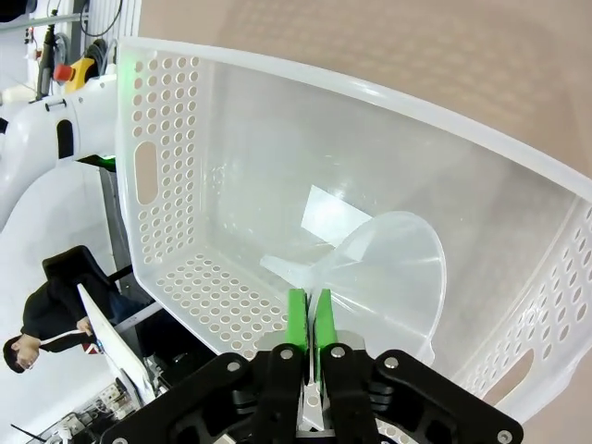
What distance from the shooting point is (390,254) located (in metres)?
0.20

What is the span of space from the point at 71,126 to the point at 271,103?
1.152 feet

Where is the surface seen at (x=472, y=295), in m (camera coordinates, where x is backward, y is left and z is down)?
(-0.183, -0.106, 0.042)

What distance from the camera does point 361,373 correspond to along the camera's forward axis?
99 millimetres

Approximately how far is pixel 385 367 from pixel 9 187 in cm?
50.6

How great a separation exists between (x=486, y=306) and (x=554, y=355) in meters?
0.09

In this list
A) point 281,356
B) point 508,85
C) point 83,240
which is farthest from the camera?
point 83,240

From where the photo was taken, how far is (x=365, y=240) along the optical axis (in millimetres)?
214

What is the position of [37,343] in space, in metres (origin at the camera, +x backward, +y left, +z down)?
(-1.483, 1.573, 0.707)

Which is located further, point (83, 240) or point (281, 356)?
point (83, 240)

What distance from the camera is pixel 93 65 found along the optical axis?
1.855 feet

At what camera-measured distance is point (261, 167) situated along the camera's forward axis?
244 mm

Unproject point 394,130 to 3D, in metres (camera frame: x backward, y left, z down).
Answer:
(-0.176, -0.054, -0.053)

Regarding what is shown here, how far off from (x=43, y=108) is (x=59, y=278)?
1.79 metres

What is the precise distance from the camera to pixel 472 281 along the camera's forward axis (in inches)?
7.09

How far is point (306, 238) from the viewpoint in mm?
245

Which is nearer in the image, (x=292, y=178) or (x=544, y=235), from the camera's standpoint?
(x=544, y=235)

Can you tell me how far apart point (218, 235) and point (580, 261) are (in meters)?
0.28

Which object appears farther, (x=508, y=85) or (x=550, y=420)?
(x=550, y=420)

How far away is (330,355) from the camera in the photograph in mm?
104

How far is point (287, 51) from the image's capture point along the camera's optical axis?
194 mm

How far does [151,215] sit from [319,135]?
15.6cm

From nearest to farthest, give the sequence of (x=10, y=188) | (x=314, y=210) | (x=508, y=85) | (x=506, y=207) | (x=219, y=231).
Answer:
(x=508, y=85) < (x=506, y=207) < (x=314, y=210) < (x=219, y=231) < (x=10, y=188)
